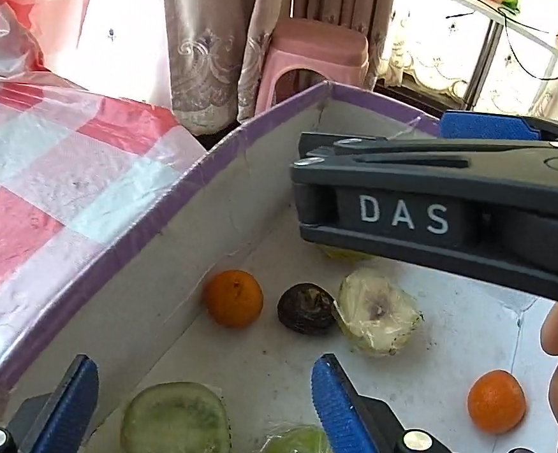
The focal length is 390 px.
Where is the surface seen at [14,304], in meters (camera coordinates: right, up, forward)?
(-0.102, -0.029, 0.126)

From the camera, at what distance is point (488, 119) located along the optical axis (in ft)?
0.544

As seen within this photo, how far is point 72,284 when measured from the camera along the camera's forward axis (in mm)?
132

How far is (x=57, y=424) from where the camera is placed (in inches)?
2.82

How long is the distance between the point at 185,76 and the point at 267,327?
37.76 inches

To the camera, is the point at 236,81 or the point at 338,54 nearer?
the point at 338,54

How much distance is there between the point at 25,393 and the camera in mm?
115

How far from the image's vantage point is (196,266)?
0.752 feet

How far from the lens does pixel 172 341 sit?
0.239 metres

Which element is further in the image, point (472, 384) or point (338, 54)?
point (338, 54)

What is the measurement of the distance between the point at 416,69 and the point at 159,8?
1.196 meters

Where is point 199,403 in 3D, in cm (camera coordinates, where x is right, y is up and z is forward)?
(-3.9, -9.2, 18.6)

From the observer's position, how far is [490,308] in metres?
0.306

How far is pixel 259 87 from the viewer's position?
1.114 meters

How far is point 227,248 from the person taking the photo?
264mm

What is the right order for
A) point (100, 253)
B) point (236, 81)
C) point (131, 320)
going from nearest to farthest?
point (100, 253), point (131, 320), point (236, 81)

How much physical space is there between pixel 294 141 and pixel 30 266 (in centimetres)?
20.1

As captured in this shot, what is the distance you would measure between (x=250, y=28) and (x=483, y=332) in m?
0.938

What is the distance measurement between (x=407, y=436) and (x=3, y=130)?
26.5 centimetres

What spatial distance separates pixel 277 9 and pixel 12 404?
1.068 m

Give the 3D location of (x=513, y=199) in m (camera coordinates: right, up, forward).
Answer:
(0.042, 0.006, 0.061)

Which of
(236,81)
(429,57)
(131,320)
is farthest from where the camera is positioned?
(429,57)
